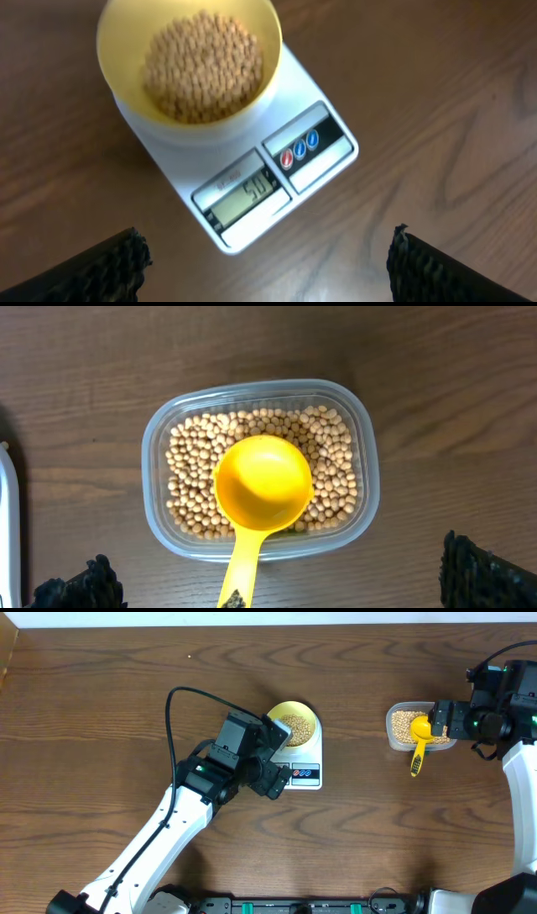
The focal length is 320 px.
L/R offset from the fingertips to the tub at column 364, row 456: right: 64 mm
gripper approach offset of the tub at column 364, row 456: 127 mm
